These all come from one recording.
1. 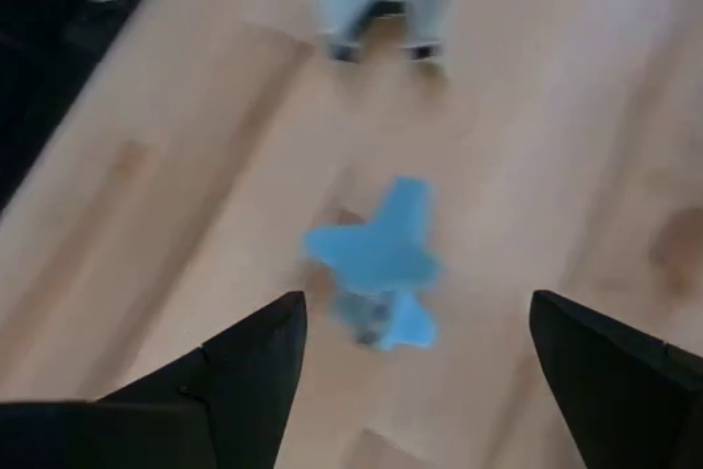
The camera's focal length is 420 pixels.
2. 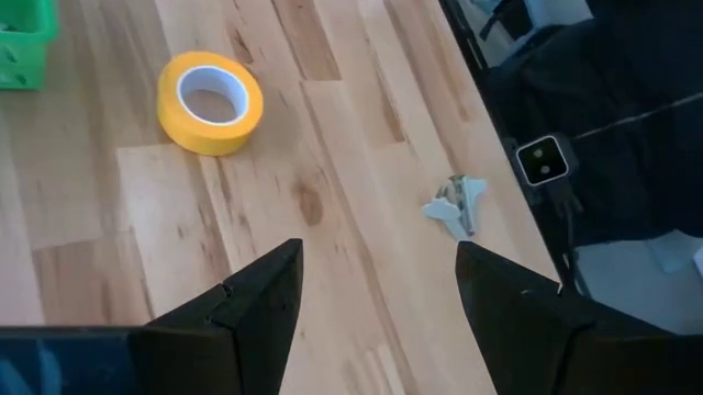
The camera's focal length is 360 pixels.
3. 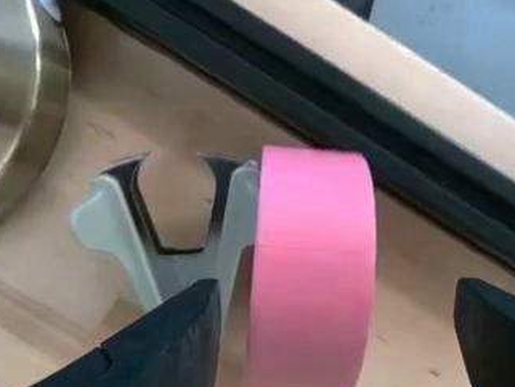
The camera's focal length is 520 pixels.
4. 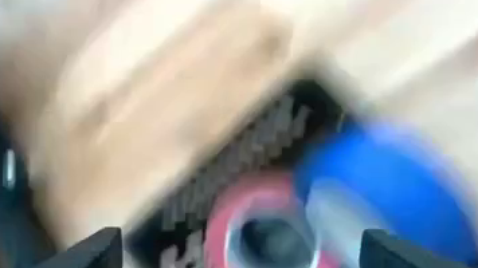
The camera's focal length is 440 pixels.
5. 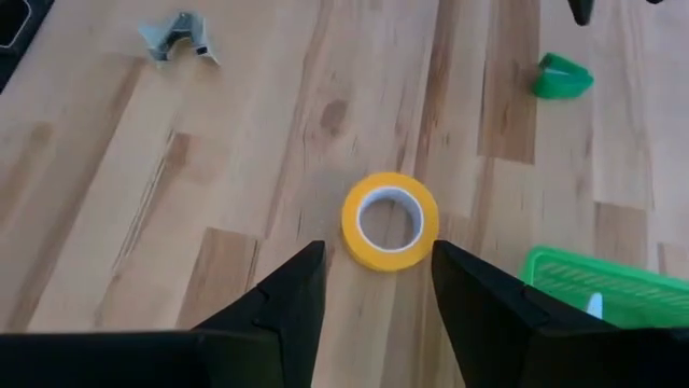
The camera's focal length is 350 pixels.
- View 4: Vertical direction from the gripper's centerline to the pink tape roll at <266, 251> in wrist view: Down.
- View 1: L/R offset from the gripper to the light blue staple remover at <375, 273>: Left by 1.3 cm.
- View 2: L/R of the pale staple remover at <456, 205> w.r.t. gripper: Right.
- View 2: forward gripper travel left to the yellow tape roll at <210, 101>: 15.6 cm.
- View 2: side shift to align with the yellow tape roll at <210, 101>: Left by 11.0 cm.
